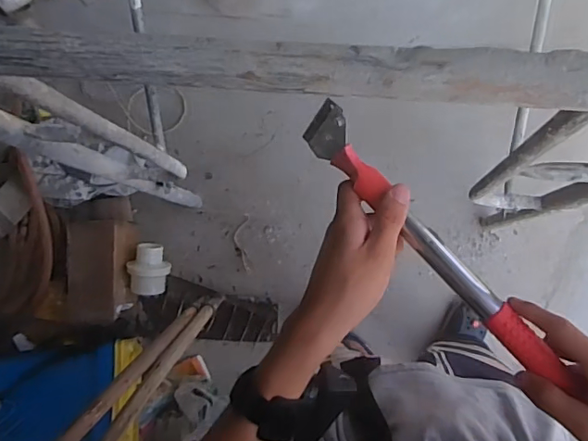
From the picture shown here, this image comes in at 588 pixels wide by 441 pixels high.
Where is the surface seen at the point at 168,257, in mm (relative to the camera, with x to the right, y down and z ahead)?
(-386, 113, 1613)

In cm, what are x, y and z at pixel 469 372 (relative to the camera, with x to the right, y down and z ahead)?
(22.5, 19.5, 65.0)

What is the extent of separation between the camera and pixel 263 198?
1.588 meters

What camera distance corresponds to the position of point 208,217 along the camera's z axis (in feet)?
5.301

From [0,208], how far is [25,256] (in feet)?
0.546

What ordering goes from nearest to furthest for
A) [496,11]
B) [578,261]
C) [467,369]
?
[467,369]
[578,261]
[496,11]

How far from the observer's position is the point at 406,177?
58.68 inches

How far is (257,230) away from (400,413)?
1.133m

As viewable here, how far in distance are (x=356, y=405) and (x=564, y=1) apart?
1.703 meters

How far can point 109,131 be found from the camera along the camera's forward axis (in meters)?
0.743

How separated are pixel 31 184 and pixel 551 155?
1572 mm

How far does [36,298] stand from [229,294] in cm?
57.1

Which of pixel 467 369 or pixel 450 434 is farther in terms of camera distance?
pixel 467 369

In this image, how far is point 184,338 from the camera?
1267mm

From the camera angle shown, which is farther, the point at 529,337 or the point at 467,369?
the point at 467,369

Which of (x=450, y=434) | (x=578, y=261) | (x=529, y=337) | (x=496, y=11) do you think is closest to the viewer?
(x=529, y=337)

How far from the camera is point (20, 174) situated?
5.271 ft

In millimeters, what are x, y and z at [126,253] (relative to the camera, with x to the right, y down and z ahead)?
(-506, 100, 1594)

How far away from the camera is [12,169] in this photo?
161.6cm

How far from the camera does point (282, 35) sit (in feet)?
5.322

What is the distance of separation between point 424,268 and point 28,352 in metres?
1.224

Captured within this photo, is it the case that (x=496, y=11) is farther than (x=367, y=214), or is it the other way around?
(x=496, y=11)

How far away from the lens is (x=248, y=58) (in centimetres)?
41.4
